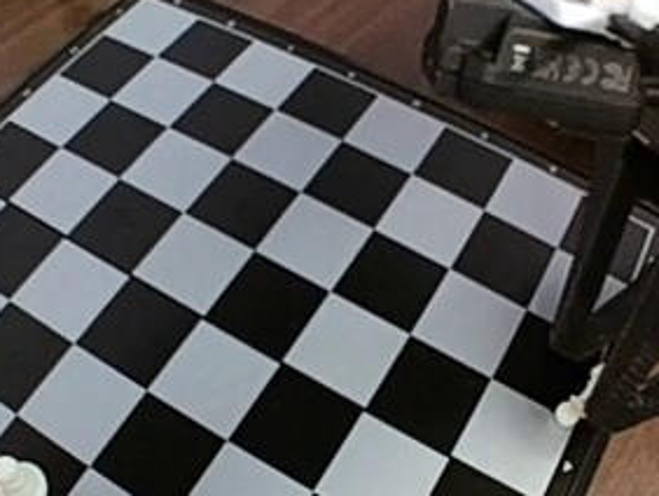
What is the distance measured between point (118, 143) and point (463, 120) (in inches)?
5.63

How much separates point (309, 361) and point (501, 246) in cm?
8.6

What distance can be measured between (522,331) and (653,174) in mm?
73

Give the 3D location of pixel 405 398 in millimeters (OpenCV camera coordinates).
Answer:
(25, 49, 252)

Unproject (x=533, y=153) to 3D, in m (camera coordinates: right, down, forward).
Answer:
(0.085, -0.040, 0.318)

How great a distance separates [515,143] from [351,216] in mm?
81

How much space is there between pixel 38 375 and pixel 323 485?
10.1 cm

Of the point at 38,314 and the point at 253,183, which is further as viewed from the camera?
the point at 253,183

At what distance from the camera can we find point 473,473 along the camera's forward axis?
240 millimetres

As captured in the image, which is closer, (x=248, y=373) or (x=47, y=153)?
(x=248, y=373)

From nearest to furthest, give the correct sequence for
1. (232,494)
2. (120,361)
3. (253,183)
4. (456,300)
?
(232,494) < (120,361) < (456,300) < (253,183)

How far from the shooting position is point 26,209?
0.286m

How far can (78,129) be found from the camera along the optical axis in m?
0.310

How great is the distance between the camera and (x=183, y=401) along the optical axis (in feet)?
0.809

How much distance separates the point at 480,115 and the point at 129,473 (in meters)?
0.219

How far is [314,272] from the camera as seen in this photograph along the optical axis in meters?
0.278

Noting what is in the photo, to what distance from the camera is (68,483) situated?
22.8 cm

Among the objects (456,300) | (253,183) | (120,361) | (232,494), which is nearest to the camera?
(232,494)

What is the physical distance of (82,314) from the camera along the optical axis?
26.2cm

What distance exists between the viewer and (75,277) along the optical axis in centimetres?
27.0

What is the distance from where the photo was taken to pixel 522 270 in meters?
0.284

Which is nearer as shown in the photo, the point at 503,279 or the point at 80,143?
the point at 503,279

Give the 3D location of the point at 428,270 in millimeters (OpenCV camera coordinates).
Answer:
(36, 8, 281)
